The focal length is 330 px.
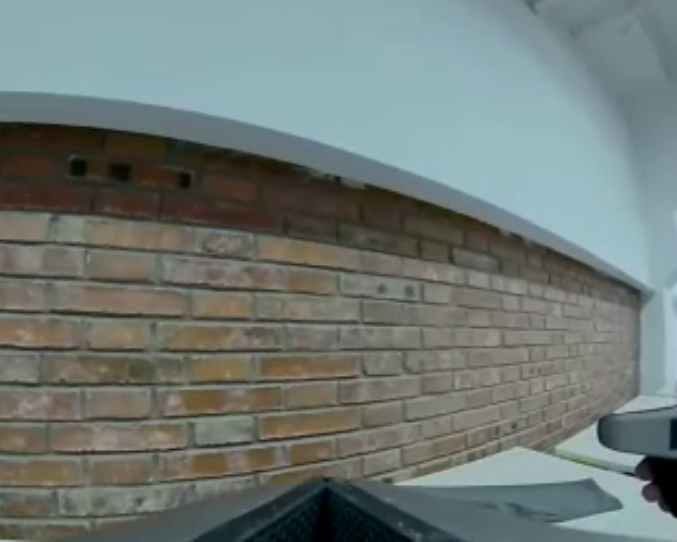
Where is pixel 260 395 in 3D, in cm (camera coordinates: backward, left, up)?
(-57.7, 14.8, -23.3)

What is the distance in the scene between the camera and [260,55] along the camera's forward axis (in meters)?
0.551

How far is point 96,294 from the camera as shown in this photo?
470mm

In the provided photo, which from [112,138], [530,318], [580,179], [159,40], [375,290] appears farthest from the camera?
[580,179]

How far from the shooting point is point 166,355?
50.8cm

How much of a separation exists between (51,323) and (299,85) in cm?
59.8

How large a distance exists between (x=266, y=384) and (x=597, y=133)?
2.141 meters

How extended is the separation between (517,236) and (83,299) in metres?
1.268

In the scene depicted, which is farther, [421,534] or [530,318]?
[530,318]

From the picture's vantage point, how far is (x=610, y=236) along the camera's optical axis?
1384 millimetres

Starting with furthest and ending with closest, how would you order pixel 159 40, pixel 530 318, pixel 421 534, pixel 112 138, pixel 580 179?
1. pixel 580 179
2. pixel 530 318
3. pixel 112 138
4. pixel 159 40
5. pixel 421 534

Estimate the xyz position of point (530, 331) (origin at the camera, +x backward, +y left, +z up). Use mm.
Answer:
(-1084, -694, -203)

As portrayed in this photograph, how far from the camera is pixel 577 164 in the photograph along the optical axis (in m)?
1.269

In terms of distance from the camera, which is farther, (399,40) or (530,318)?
(530,318)

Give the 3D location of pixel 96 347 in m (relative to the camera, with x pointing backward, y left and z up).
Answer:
(-0.452, 0.400, -0.115)

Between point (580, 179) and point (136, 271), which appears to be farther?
point (580, 179)

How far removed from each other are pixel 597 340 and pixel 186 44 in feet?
6.627

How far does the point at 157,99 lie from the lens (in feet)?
1.463

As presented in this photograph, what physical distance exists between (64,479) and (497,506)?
77.2 cm

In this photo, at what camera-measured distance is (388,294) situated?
772 mm

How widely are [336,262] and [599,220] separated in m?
1.367

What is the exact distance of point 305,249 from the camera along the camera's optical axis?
2.244ft

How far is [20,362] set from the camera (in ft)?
1.254
